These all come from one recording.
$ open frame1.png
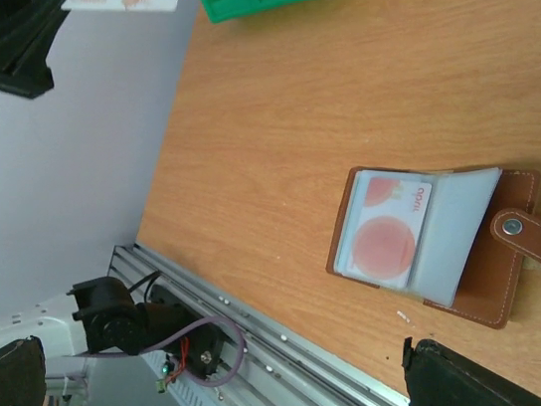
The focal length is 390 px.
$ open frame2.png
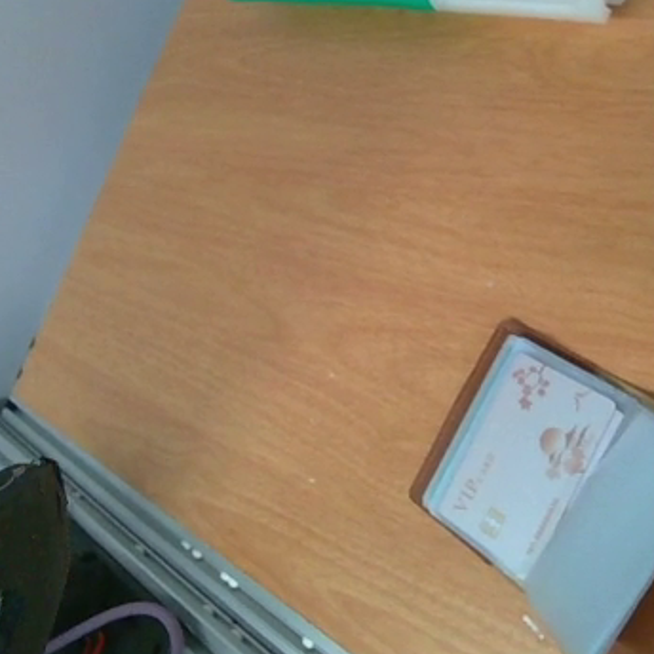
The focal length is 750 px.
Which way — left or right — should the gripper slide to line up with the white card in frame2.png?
Right.
